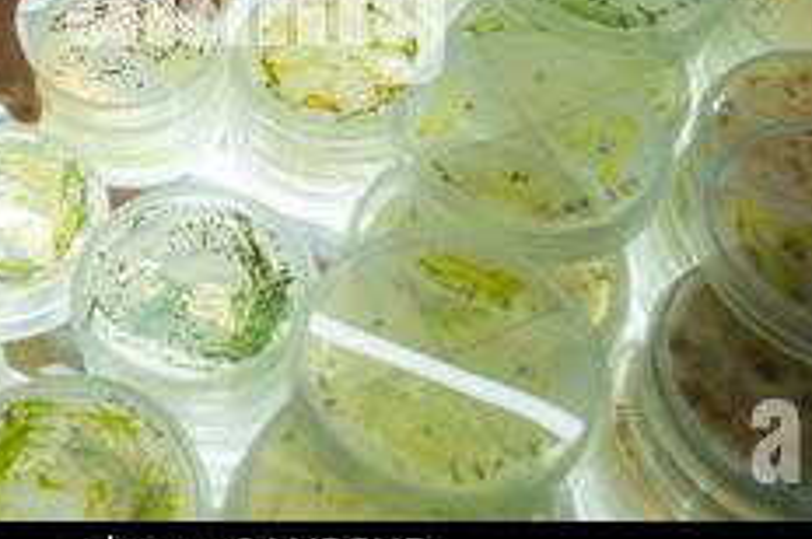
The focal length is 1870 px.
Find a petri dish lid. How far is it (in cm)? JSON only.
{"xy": [449, 369], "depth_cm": 51.1}
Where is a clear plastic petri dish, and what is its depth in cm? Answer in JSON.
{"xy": [768, 379], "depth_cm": 49.8}
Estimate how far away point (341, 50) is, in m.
0.617
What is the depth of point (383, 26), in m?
0.627
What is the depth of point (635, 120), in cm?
55.7
